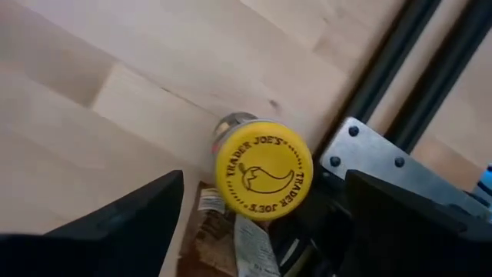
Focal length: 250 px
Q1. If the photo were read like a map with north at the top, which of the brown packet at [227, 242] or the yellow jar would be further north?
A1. the yellow jar

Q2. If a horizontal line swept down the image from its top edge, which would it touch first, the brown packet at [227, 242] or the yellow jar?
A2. the yellow jar

